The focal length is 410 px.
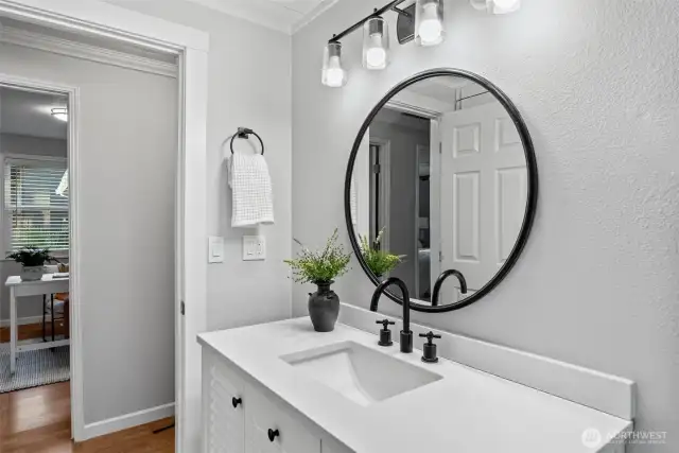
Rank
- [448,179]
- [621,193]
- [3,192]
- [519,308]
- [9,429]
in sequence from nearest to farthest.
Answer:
[621,193], [519,308], [448,179], [9,429], [3,192]

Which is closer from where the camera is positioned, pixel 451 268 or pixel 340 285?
pixel 451 268

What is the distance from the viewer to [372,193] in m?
1.62

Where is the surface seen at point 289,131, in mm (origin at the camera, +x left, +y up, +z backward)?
(256, 485, -2070)

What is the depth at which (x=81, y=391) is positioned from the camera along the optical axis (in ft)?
7.73

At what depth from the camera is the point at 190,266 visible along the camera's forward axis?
70.5 inches

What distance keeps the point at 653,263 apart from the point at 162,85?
2717 millimetres

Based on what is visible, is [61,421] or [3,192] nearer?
[61,421]

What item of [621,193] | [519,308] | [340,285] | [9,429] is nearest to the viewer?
[621,193]

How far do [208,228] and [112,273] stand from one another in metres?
1.04

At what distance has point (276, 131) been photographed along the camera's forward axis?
2033 millimetres

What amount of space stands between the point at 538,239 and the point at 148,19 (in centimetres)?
169

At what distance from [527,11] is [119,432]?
9.54 ft

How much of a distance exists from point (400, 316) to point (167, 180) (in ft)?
6.28

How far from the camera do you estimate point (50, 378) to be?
331cm

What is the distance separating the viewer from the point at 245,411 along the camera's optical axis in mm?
1206

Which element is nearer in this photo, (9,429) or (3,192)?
(9,429)

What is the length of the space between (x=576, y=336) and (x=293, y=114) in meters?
1.58

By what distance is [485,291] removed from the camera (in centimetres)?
119

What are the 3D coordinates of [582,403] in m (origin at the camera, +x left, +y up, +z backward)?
(-0.57, -0.41, -0.95)

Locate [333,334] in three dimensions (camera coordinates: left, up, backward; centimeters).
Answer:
(2, -41, -154)

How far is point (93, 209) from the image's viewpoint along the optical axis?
7.90 feet

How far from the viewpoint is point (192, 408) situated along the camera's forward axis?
1.80 m
